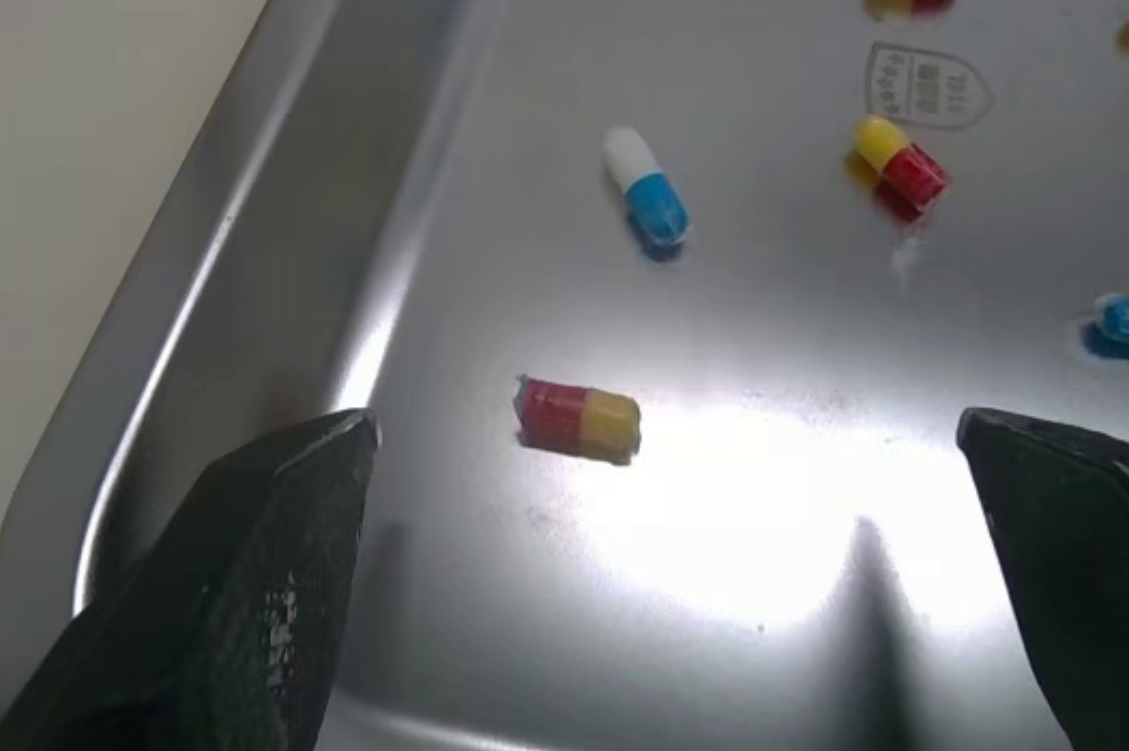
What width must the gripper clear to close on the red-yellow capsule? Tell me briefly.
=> Something like 11 mm.
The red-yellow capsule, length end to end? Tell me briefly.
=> Roughly 19 mm.
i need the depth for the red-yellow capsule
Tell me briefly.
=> Around 127 mm.
